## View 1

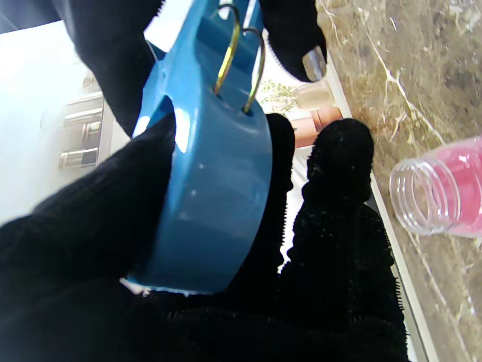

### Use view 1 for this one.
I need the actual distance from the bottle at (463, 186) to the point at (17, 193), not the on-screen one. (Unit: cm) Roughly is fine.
91

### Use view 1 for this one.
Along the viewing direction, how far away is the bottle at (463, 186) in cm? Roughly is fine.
16

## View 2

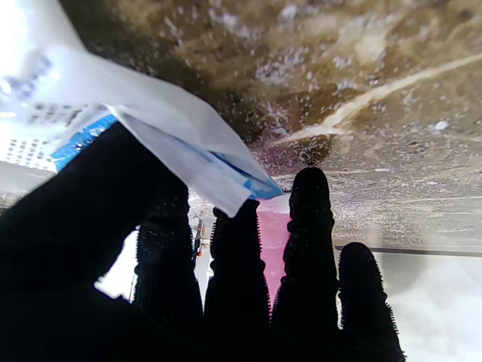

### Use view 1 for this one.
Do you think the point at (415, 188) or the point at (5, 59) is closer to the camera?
point at (415, 188)

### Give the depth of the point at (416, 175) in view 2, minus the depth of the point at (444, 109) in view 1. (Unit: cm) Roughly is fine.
-19

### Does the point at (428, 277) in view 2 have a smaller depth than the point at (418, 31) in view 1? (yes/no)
No

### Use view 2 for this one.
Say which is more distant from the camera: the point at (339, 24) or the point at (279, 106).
point at (279, 106)

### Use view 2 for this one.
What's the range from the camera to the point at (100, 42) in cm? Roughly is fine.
7

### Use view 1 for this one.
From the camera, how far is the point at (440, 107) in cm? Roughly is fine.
33

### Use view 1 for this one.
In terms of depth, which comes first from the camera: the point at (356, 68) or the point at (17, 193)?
point at (356, 68)

